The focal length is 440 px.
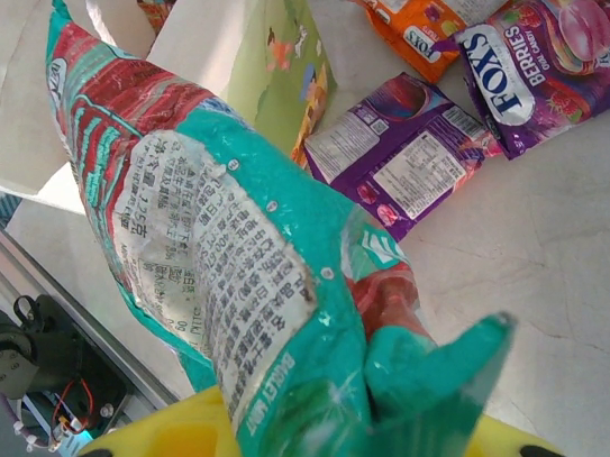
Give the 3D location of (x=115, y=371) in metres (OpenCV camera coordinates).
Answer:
(-0.207, 0.156, 0.478)

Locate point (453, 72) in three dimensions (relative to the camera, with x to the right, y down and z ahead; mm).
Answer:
(136, -143, 403)

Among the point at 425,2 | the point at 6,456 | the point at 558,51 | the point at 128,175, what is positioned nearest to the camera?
the point at 128,175

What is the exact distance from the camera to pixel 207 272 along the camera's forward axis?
2.81 inches

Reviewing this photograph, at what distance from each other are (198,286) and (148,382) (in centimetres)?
44.4

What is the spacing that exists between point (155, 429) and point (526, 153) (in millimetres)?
374

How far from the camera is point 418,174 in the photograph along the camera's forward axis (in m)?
0.360

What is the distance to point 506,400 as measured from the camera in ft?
1.072

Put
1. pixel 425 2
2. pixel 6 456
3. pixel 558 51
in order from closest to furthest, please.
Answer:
pixel 558 51 < pixel 425 2 < pixel 6 456

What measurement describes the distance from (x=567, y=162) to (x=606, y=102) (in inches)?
1.95

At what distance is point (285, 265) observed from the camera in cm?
6.2

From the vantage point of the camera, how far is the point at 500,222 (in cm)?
36.0

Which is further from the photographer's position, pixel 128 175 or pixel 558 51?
pixel 558 51

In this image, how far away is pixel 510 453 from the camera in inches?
2.39

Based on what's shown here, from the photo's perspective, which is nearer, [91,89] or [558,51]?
[91,89]

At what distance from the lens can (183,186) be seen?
78 mm

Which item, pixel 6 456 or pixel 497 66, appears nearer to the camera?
pixel 497 66

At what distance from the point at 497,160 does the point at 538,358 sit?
6.42 inches

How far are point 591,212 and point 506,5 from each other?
196mm

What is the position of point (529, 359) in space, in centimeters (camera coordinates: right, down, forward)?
(16.9, 9.9, 32.7)

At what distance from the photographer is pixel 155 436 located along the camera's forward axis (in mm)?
67

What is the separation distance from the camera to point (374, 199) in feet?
1.176

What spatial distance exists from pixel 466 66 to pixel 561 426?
0.285 metres
